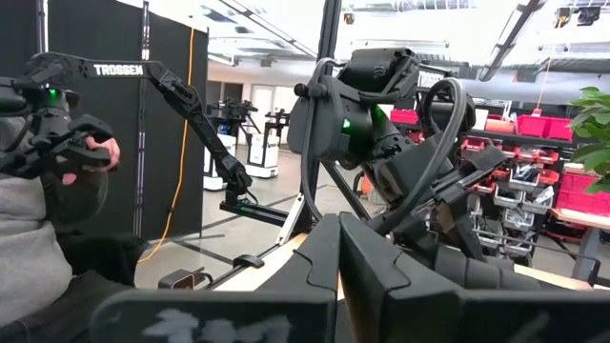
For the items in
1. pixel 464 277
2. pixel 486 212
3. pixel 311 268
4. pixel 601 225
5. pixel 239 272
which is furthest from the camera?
pixel 486 212

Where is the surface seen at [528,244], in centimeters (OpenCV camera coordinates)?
(131.1, 42.2, 178.7)

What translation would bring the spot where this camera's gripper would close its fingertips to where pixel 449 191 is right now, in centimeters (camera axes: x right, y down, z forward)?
(12.8, -0.1, 18.6)

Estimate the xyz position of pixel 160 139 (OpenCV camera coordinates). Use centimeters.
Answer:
(-96.8, -22.2, 202.7)

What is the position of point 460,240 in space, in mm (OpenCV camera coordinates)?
(150, 66, 295)

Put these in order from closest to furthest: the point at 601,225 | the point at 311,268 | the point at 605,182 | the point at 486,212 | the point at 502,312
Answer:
1. the point at 502,312
2. the point at 311,268
3. the point at 605,182
4. the point at 601,225
5. the point at 486,212

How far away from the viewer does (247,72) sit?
4.474 m

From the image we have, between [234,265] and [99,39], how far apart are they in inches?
66.39

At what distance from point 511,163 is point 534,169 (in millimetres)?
116

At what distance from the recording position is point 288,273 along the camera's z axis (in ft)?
0.207

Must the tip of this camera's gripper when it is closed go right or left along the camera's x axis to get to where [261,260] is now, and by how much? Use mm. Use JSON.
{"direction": "left", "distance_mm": 102}

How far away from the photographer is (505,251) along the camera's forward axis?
184.3 centimetres

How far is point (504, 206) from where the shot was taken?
181.3 cm

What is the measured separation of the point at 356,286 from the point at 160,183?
224.2 centimetres

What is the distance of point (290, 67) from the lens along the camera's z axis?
13.990ft

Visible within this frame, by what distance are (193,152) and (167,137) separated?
230 mm

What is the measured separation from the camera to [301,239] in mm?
768

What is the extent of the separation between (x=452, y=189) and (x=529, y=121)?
6.127 ft

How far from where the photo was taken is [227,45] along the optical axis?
4412 millimetres

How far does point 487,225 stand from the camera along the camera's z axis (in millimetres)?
1941

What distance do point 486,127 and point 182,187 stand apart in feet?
6.834

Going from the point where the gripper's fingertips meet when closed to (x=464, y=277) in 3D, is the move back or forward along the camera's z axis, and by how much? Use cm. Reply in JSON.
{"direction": "forward", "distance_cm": 16.2}

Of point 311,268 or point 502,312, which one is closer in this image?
point 502,312

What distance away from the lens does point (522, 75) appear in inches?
145.14

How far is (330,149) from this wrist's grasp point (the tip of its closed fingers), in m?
0.178

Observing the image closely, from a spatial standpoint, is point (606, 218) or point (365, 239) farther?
point (606, 218)

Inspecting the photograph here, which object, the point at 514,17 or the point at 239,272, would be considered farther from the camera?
the point at 514,17
